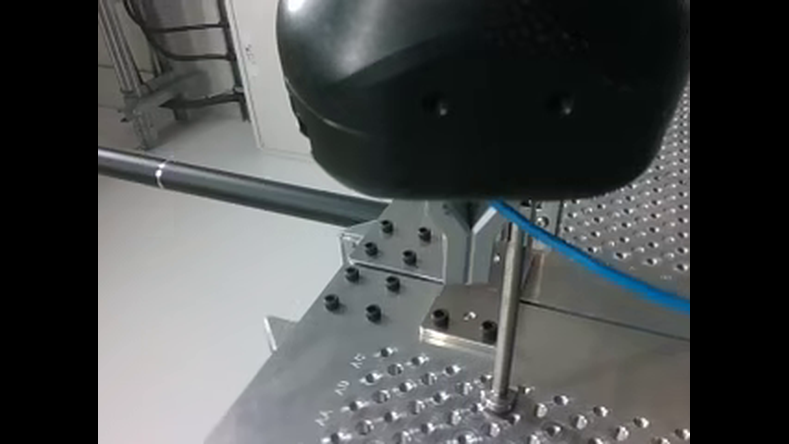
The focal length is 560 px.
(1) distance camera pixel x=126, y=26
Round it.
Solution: 2.0 metres.
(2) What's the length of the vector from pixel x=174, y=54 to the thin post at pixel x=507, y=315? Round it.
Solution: Approximately 2.1 metres.
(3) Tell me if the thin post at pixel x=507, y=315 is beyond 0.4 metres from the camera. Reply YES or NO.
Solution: NO
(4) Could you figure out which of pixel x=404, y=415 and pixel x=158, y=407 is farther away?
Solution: pixel x=158, y=407
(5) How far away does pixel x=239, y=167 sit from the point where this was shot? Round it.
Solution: Estimated at 1.9 metres.
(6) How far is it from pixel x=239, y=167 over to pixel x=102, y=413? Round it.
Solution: roughly 1.0 metres
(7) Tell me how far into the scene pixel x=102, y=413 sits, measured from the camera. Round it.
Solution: It's about 1.2 metres away.
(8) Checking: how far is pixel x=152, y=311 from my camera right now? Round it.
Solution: It's about 1.4 metres away.
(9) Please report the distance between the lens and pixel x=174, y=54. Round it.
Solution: The camera is 2.1 metres from pixel x=174, y=54.
